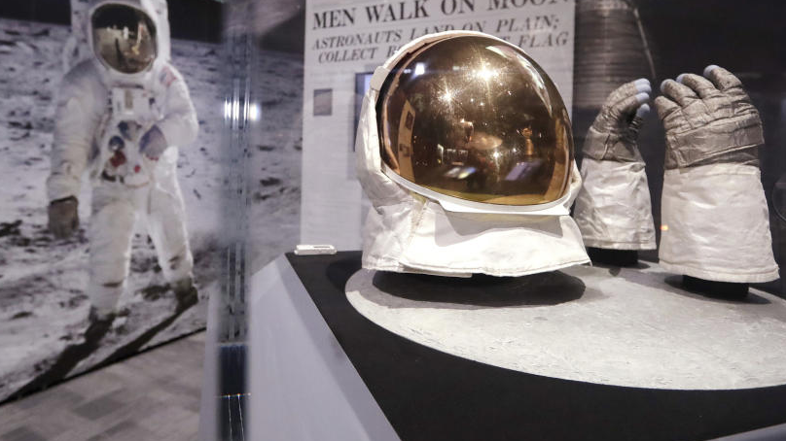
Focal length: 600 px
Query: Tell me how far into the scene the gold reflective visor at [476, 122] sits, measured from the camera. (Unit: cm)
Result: Roughly 89.3 cm
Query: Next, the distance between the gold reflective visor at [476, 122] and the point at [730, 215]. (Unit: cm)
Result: Roughly 38.3 cm
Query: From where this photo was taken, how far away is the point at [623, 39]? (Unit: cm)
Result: Roughly 124.6 cm
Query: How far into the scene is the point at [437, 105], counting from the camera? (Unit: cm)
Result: Roughly 90.2 cm
